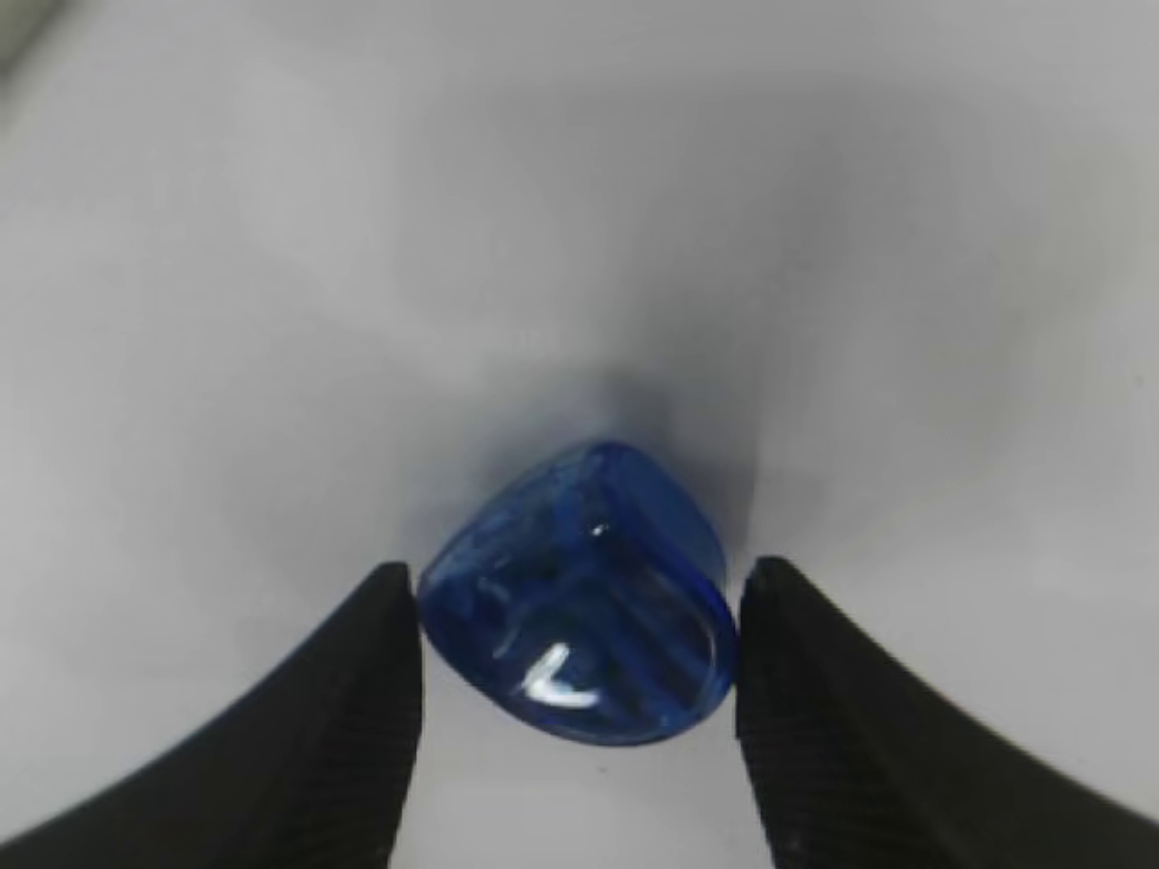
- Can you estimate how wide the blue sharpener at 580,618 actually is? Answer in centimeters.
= 4.2
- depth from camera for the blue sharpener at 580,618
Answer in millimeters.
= 116
